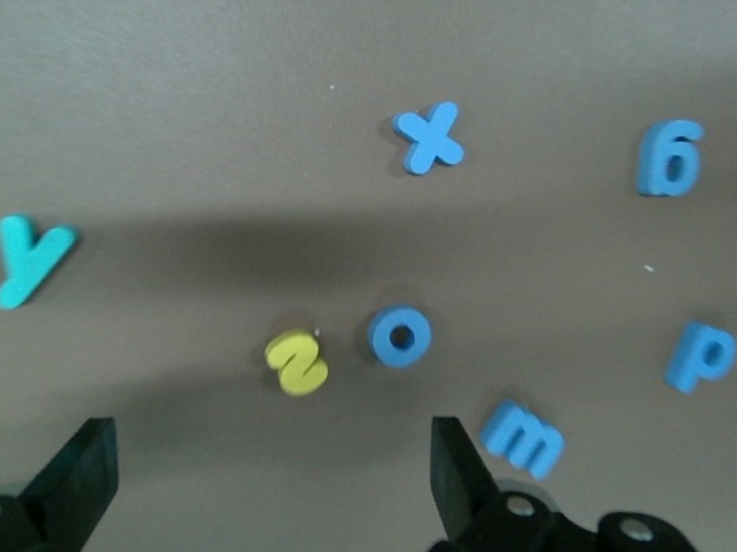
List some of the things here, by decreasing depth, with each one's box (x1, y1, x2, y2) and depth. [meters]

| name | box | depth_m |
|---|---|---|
| blue letter p | [665, 322, 737, 394] | 0.260 |
| blue letter m | [481, 401, 565, 479] | 0.241 |
| blue number 6 | [636, 120, 703, 197] | 0.240 |
| blue letter o | [369, 306, 431, 369] | 0.220 |
| blue letter x | [393, 102, 464, 175] | 0.207 |

